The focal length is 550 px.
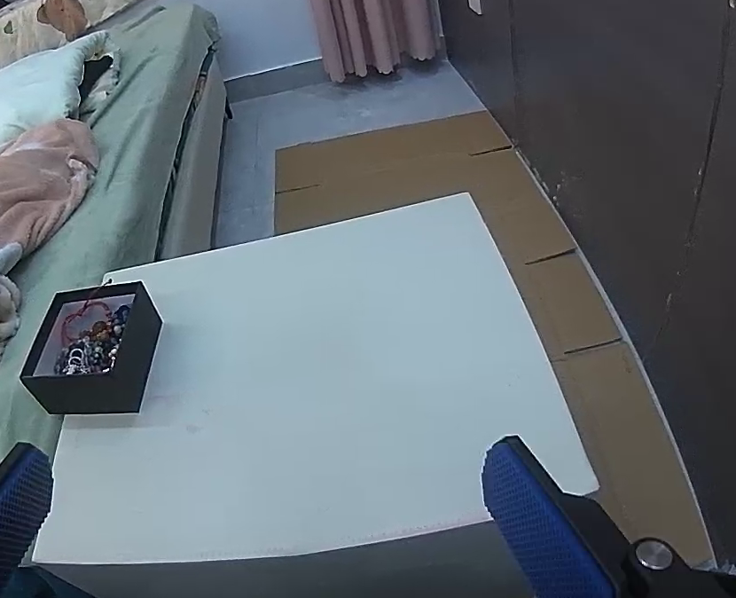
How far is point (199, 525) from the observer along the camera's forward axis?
1.242 feet

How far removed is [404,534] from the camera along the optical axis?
0.359 m

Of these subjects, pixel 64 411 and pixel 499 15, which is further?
pixel 499 15

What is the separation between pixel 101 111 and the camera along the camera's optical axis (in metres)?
1.010

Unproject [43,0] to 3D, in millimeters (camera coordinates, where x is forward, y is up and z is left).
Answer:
(1530, 1121, 1152)

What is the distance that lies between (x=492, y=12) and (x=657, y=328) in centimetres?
93.3

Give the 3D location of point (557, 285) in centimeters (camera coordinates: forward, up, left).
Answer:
(110.2, 2.7, -40.1)

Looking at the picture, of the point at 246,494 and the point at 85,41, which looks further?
the point at 85,41

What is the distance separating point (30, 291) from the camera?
0.621 m

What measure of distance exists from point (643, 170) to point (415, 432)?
2.161 ft

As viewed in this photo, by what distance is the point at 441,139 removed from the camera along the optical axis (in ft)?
5.100

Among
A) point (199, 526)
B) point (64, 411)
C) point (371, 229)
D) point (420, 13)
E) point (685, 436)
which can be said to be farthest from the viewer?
point (420, 13)

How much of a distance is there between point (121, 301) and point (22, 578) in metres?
0.300

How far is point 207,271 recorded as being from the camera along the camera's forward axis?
0.589m

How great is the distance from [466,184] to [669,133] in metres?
0.708

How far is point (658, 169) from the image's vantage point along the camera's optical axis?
30.04 inches

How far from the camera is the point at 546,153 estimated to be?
1.235 metres

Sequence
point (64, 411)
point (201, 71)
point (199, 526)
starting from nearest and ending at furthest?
point (199, 526)
point (64, 411)
point (201, 71)

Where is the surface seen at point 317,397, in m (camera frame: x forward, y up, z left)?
(0.454, -0.083, 0.041)

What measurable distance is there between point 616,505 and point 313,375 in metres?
0.601

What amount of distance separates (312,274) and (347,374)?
0.138m

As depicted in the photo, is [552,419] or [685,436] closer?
[552,419]

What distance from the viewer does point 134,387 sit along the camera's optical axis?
46.0 centimetres
